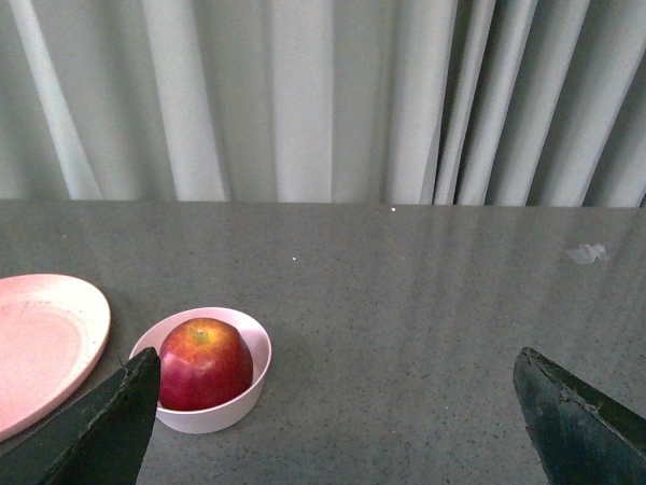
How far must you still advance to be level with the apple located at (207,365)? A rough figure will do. Roughly 17 centimeters ahead of the tips.
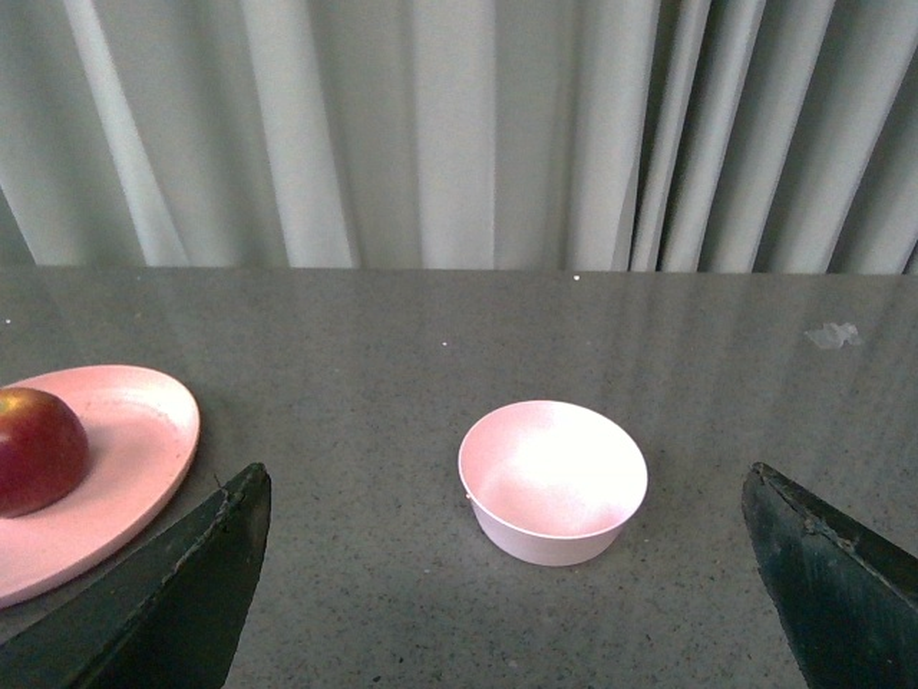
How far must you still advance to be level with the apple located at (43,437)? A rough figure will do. Roughly 22 centimeters ahead of the tips.
